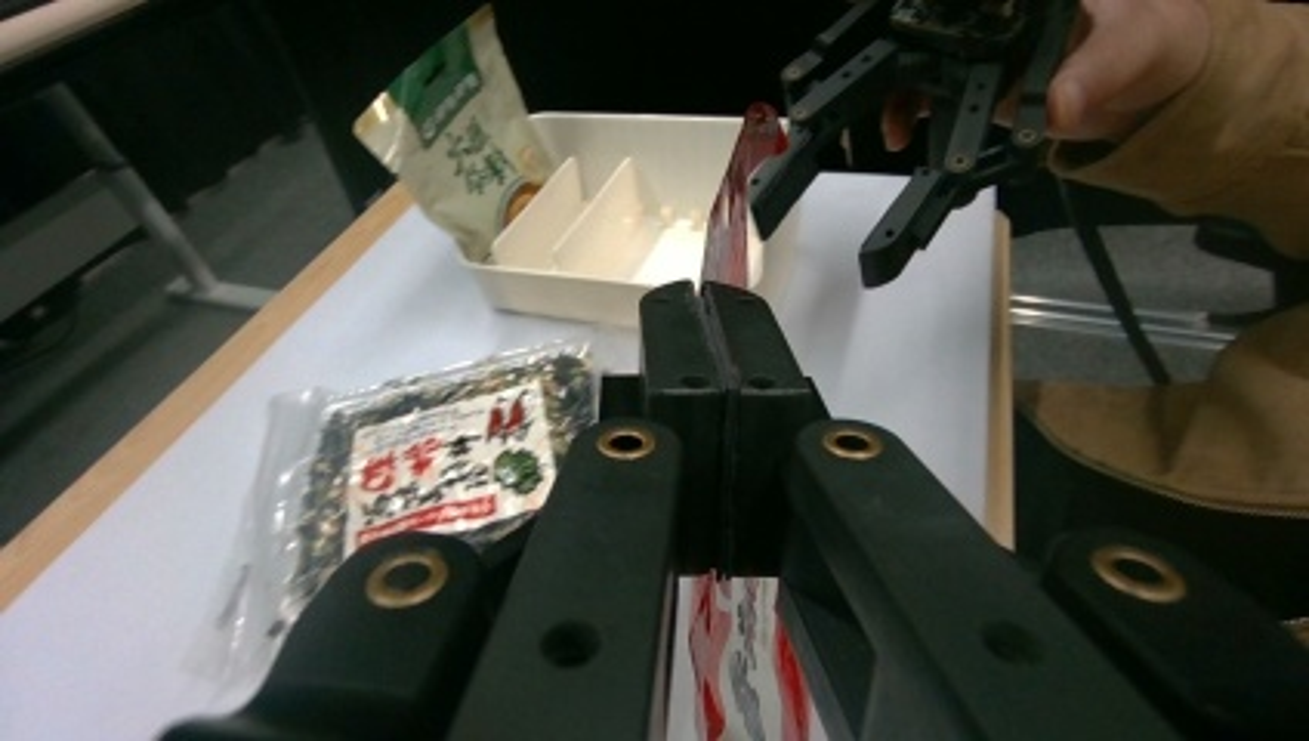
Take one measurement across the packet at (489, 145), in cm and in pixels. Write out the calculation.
Actual span ≈ 12.3 cm
Edge pixels: (415, 64), (532, 192)
Apparent span = √((532 − 415)² + (192 − 64)²) = 173 px
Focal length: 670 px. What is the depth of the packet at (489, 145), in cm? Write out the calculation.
Distance from the camera = focal length × actual span / apparent span = 670 × 12.3 / 173 = 47.6 cm
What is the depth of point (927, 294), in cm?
45.5
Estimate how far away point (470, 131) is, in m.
0.465
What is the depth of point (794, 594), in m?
0.085
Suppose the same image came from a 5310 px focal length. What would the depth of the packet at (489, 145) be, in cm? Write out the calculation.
Distance from the camera = focal length × actual span / apparent span = 5310 × 12.3 / 173 = 377.5 cm
